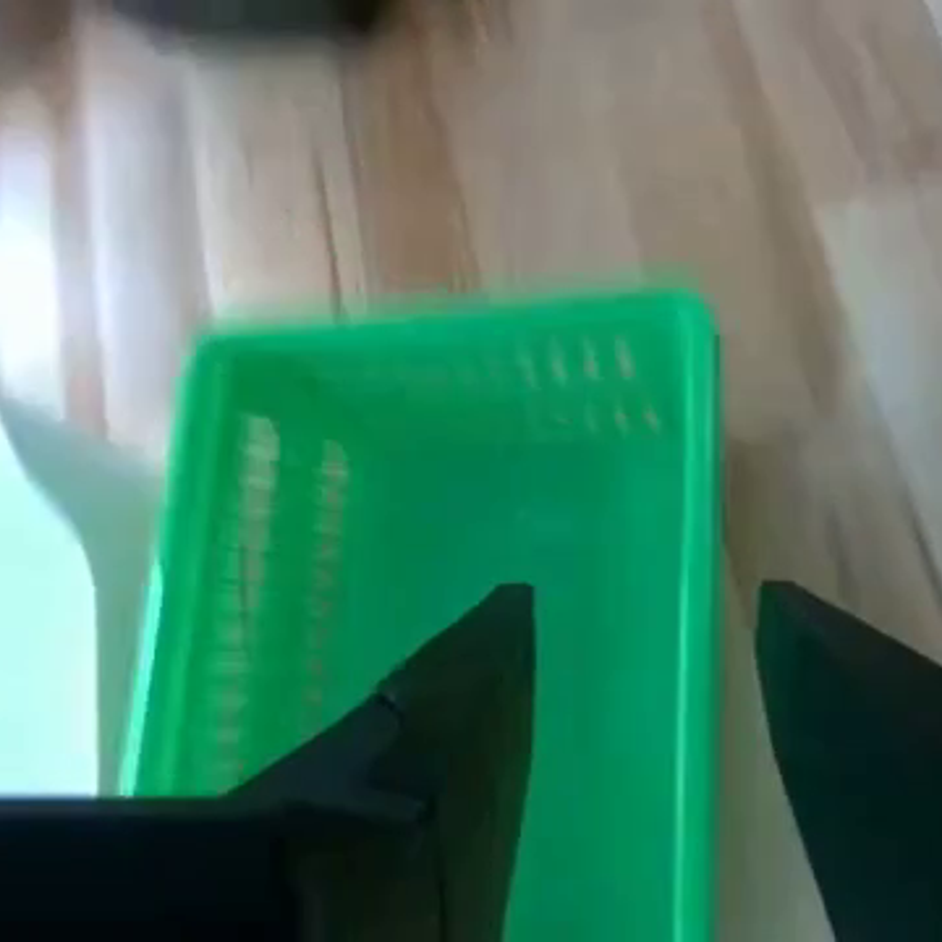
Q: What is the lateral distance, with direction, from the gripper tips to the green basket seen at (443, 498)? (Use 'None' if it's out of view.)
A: 4.7 centimeters to the left
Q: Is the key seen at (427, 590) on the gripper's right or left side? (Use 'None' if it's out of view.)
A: None
